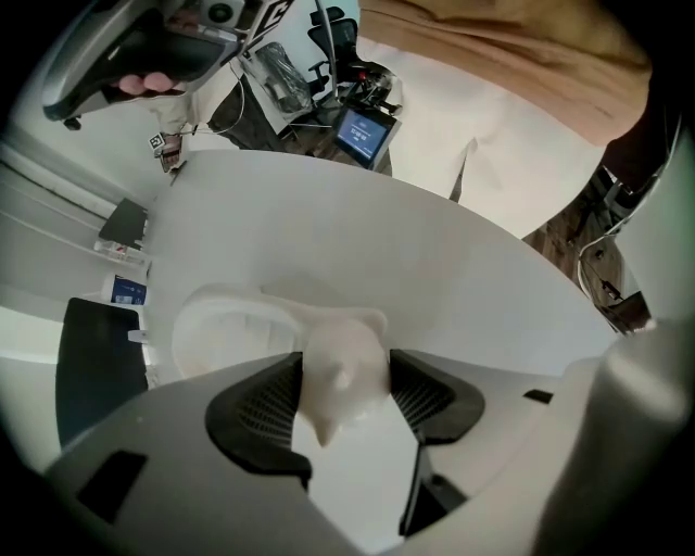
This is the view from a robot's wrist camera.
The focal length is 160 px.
<question>Estimate, in the real 3D scene, the distance from pixel column 427, row 362 to pixel column 434, row 146. (in cm) Number only.</question>
<answer>32.3</answer>
<question>Along the camera's viewing axis, how much farther is pixel column 434, row 146 than pixel column 427, row 362? (in cm) Number only.</question>
<answer>14.5</answer>
<question>How far off is pixel column 477, row 155 from pixel column 369, row 146? (in cm) Number only.</question>
<answer>21.8</answer>
<question>Give the depth of pixel column 369, row 146 relative to the camera. (in cm) Number only.</question>
<answer>21.0</answer>
<question>the depth at pixel column 422, row 147? (in cm) Number only.</question>
<answer>22.7</answer>
<question>What's the range from the camera to pixel column 466, row 161? (in cm) Number only.</question>
<answer>24.9</answer>
<question>Not the pixel distance, the real one: how far is pixel column 466, row 161 from pixel column 413, row 149? (in cm) Number only.</question>
<answer>12.6</answer>
<question>Depth estimate for pixel column 477, row 155, please. (in cm) Number only.</question>
<answer>22.1</answer>
